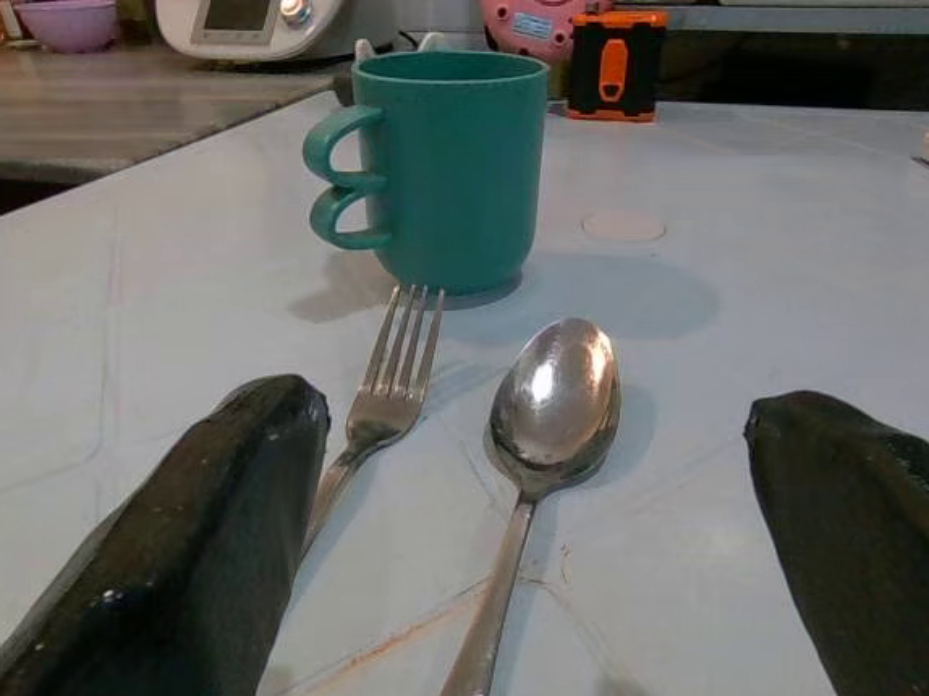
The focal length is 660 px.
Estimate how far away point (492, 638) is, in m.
0.151
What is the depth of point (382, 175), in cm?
25.8
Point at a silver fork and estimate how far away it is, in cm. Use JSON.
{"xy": [389, 400], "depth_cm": 22.1}
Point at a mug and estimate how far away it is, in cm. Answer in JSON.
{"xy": [449, 122], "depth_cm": 24.1}
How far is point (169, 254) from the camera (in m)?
0.344
